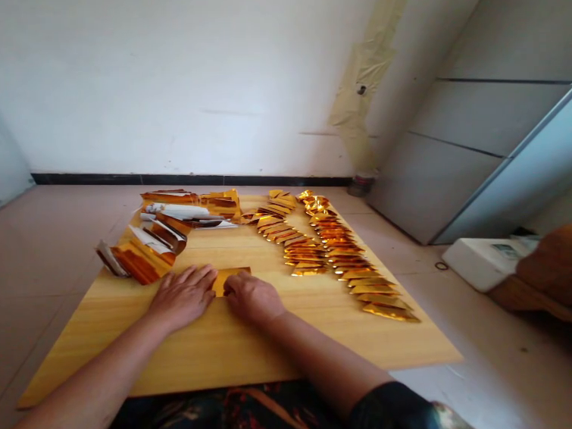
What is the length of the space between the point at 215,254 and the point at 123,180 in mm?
1526

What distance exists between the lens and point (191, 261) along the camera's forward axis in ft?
1.695

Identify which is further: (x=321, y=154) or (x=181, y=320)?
(x=321, y=154)

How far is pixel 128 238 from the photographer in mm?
506

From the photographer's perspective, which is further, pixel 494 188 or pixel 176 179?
pixel 176 179

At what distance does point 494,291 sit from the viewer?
1279mm

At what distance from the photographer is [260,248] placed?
1.900 feet

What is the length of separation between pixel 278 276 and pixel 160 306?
0.227m

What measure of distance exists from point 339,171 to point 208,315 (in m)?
1.816

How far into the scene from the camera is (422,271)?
138.5 cm

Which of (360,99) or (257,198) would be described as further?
(360,99)

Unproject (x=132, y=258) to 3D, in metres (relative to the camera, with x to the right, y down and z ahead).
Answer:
(-0.305, 0.117, 0.456)

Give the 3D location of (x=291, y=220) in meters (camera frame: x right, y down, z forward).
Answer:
(0.013, 0.018, 0.695)

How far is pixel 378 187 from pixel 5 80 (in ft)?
7.920

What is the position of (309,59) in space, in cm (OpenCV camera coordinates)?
(14.6, -122.7, 129.8)

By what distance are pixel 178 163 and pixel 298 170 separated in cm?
92.3

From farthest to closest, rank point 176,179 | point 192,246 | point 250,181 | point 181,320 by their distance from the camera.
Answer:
point 250,181 → point 176,179 → point 192,246 → point 181,320

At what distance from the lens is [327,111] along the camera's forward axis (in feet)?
5.091

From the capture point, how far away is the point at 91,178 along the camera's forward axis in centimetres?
151.4

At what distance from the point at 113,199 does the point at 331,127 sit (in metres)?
1.682

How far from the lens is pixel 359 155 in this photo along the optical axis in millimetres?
1839

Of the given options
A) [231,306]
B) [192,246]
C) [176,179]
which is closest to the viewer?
[231,306]

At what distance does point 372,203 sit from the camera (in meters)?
1.889
